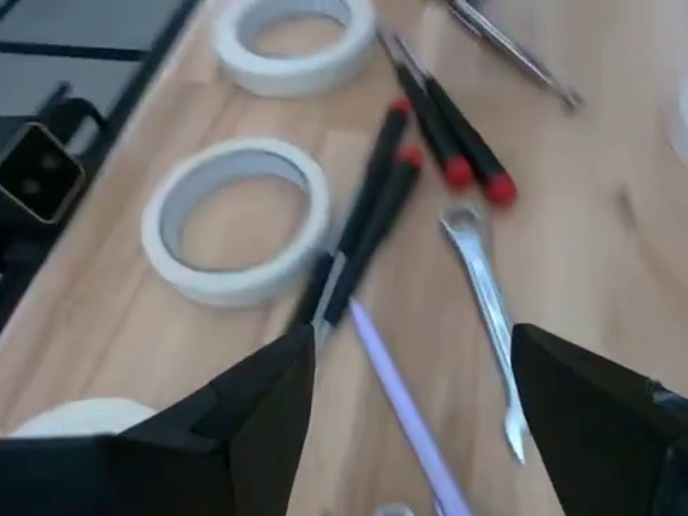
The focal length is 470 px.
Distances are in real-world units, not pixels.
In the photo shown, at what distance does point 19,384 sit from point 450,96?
0.287 metres

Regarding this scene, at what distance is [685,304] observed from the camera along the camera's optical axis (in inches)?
8.12

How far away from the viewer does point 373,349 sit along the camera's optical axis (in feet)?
0.689

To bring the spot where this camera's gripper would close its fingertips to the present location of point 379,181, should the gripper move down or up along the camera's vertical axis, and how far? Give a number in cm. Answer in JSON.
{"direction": "up", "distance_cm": 6.2}

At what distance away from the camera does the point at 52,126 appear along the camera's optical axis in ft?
0.902

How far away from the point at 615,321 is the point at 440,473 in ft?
0.352

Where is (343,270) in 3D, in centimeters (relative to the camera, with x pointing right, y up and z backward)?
(0.0, -0.6, -23.2)

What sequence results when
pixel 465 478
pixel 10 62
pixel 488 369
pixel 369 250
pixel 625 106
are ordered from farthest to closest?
pixel 10 62 > pixel 625 106 > pixel 369 250 > pixel 488 369 > pixel 465 478

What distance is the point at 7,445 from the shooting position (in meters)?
0.035

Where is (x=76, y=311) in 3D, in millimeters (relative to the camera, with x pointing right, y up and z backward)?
(-139, -28, -248)

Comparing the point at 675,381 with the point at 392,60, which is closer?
the point at 675,381

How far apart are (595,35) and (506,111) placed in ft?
0.325

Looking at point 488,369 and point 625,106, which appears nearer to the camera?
point 488,369

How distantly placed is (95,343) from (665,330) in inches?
10.75

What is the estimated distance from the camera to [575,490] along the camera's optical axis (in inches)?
3.00

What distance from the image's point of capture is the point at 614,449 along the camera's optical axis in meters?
0.066

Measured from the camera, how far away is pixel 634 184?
0.799ft

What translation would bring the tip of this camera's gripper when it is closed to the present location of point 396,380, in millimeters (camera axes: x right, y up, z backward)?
(6, -34, -93)

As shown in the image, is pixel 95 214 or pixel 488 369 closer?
pixel 488 369

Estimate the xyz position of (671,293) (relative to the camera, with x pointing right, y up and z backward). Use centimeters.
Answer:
(15.6, -1.7, -21.0)

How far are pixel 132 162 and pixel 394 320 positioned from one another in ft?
0.651

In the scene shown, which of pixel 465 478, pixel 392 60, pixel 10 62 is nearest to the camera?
pixel 465 478

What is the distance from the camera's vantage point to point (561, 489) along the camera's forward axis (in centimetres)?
8.1

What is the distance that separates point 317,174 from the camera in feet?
0.827

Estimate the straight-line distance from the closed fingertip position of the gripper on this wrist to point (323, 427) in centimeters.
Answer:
11.1

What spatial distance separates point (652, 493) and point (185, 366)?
0.203 m

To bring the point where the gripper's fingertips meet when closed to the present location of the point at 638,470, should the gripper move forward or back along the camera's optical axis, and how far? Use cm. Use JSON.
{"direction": "back", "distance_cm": 4.7}
